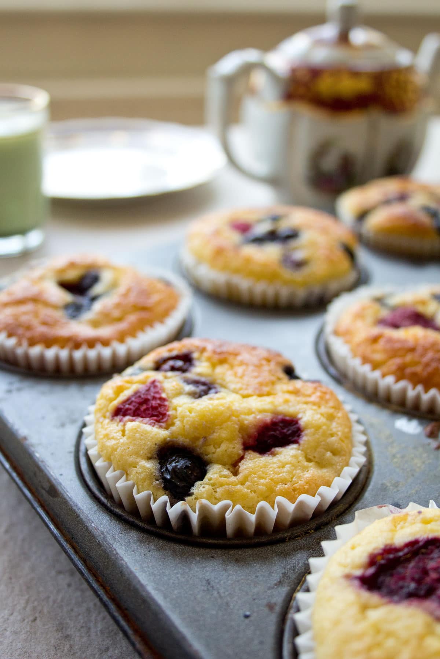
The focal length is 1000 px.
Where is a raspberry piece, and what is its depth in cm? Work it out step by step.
Pixel: (274, 434)
Edge pixels: (243, 445), (300, 424)
Size in pixels = √((300 − 243)² + (445 − 424)²) = 61 px
Actual size ≈ 1.6 cm
Depth = focal length × actual size / size in pixels = 1000 × 1.6 / 61 = 26.2 cm
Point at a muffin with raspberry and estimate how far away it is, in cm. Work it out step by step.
Pixel: (222, 425)
Edge pixels: (95, 412), (357, 441)
Size in pixels = √((357 − 95)² + (441 − 412)²) = 264 px
Actual size ≈ 6.8 cm
Depth = focal length × actual size / size in pixels = 1000 × 6.8 / 264 = 25.8 cm
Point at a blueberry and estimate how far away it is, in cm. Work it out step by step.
Pixel: (272, 235)
Edge pixels: (243, 238), (299, 233)
Size in pixels = √((299 − 243)² + (238 − 233)²) = 56 px
Actual size ≈ 2.0 cm
Depth = focal length × actual size / size in pixels = 1000 × 2.0 / 56 = 35.7 cm
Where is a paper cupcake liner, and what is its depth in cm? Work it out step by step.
Pixel: (225, 509)
Edge pixels: (108, 495), (340, 497)
Size in pixels = √((340 − 108)² + (497 − 495)²) = 232 px
Actual size ≈ 5.7 cm
Depth = focal length × actual size / size in pixels = 1000 × 5.7 / 232 = 24.6 cm
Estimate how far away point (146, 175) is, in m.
0.434
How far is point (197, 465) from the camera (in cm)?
25.4
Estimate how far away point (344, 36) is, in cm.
39.5
